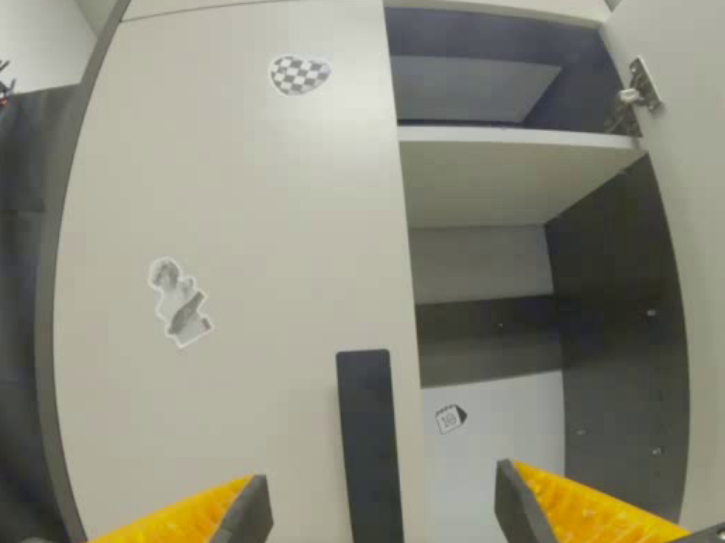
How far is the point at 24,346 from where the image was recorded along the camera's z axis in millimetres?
710

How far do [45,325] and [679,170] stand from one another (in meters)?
0.522

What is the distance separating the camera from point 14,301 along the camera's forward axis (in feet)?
2.369

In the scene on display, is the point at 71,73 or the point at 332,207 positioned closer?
the point at 332,207

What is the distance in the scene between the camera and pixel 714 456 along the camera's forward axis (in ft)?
0.866

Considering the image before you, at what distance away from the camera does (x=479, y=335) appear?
1.924ft

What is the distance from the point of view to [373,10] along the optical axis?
0.348 metres

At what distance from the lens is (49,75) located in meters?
1.453

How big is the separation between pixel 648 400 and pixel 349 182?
38.3 cm

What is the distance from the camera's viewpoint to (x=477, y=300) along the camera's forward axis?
595 mm

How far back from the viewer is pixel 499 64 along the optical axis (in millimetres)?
469

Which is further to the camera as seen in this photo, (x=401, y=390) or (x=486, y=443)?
(x=486, y=443)

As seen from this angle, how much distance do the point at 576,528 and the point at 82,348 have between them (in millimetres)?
307

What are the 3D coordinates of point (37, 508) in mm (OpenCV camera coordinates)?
(-691, 583, 640)

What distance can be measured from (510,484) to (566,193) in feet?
1.471

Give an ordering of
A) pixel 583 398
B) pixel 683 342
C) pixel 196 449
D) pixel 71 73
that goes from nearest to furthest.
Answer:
pixel 196 449 < pixel 683 342 < pixel 583 398 < pixel 71 73

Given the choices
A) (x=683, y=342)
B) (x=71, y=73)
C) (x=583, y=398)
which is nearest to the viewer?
(x=683, y=342)

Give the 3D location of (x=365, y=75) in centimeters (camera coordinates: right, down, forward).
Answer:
(0.2, -17.8, 32.8)

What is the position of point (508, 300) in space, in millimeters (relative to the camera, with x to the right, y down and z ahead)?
(201, 47, 597)

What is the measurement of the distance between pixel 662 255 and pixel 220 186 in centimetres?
38.7

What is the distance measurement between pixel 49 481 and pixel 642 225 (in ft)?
3.650

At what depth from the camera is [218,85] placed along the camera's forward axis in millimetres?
320

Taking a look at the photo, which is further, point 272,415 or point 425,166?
point 425,166
